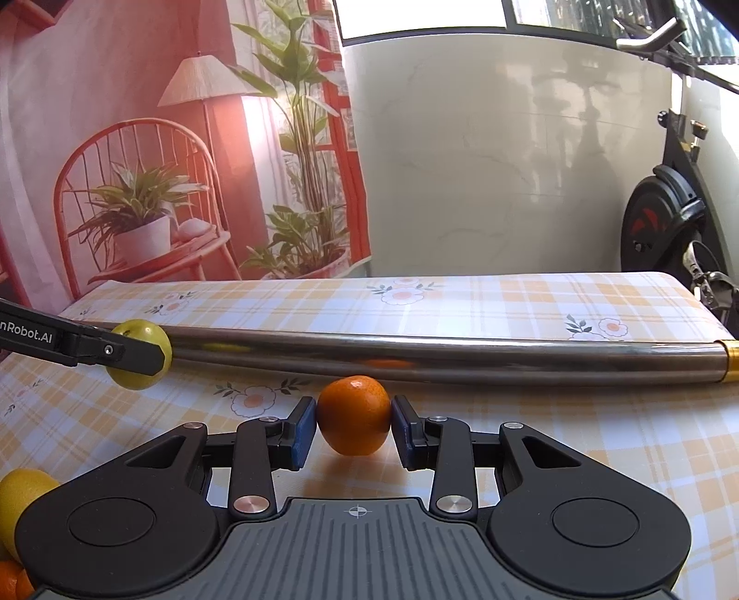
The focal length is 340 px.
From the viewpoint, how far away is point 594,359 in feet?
0.531

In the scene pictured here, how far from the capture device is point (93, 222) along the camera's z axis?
1.853ft

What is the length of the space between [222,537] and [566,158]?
135.4cm

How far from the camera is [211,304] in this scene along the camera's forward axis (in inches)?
14.29

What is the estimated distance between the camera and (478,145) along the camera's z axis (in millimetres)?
1037

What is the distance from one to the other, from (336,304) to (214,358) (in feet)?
0.407

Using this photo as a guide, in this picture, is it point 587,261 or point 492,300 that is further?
point 587,261

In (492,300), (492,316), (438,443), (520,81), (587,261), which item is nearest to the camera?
(438,443)

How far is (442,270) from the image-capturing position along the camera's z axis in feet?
4.323

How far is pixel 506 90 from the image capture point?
35.47 inches

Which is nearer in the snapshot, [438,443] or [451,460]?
[451,460]

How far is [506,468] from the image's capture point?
0.248ft

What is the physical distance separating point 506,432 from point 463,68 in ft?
4.134

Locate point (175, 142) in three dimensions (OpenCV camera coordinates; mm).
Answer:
(-411, -415, 638)

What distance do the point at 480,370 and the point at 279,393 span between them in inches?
4.98

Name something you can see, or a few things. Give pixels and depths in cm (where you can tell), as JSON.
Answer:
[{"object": "yellow lemon", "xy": [21, 501]}, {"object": "green apple", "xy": [143, 333]}, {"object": "printed backdrop", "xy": [139, 162], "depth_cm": 59.4}]

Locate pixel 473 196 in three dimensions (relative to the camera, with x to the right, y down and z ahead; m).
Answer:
(0.429, -0.457, 1.140)

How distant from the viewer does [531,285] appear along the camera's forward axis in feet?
0.982
